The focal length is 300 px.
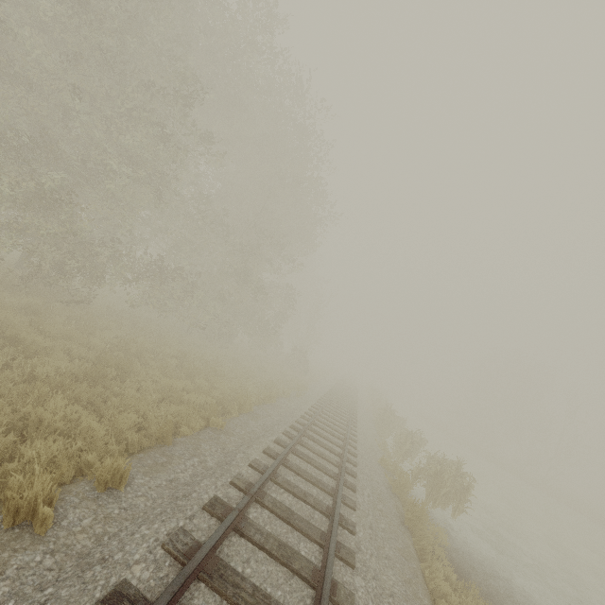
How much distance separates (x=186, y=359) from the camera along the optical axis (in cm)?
1370

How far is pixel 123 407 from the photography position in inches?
277

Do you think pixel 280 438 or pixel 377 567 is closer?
pixel 377 567

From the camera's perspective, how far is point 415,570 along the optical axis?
617 centimetres

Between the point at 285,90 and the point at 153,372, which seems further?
the point at 285,90

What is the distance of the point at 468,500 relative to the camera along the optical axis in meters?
11.9

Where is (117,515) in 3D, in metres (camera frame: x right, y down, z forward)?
(-2.41, 2.77, 3.94)

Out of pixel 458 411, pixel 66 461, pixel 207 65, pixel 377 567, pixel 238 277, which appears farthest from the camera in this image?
pixel 458 411

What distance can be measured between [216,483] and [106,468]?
182cm

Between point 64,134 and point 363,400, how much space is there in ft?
96.3

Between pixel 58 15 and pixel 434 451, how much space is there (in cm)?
3407

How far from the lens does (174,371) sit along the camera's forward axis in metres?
11.0

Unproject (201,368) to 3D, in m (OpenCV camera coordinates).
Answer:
(-4.47, 2.92, 13.45)

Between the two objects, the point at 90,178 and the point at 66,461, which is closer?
the point at 66,461

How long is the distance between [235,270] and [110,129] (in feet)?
28.8

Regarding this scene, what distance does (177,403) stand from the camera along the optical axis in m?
8.67

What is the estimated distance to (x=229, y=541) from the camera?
4.23m

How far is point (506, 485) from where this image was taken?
93.4 ft

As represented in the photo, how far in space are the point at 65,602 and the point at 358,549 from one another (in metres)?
4.62

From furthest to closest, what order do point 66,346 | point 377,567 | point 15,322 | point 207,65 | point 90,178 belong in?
1. point 207,65
2. point 90,178
3. point 66,346
4. point 15,322
5. point 377,567

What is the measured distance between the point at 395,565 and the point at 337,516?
60.8 inches
